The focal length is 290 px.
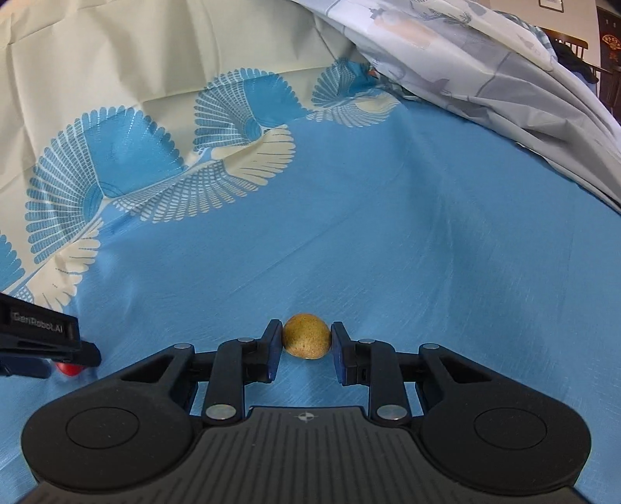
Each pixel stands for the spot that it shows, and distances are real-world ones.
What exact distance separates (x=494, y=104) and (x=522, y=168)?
0.174m

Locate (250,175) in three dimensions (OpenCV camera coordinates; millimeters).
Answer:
(-66, -99, 324)

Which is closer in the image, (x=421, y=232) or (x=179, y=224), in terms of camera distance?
(x=421, y=232)

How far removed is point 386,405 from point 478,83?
1.758 feet

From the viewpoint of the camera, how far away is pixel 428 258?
0.187 m

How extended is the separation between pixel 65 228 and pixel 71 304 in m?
0.153

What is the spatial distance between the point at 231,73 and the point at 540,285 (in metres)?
0.510

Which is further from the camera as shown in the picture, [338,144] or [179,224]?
[338,144]

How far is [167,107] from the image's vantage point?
1.098ft

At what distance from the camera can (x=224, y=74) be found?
40.2 centimetres

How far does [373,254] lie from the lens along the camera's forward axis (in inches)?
7.92

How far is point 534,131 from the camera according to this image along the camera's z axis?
1.052ft

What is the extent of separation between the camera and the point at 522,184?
0.248 metres

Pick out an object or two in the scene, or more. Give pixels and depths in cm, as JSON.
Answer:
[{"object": "small yellow-brown round fruit", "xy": [306, 336], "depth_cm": 12.7}, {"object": "tomato", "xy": [70, 368], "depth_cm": 14.5}, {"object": "crumpled pale printed sheet", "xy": [484, 65], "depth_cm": 35.4}]

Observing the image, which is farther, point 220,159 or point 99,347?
point 220,159

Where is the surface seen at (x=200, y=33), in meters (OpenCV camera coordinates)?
(-0.177, -0.375, 0.348)

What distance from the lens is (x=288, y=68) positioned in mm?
476

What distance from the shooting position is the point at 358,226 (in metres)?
0.228
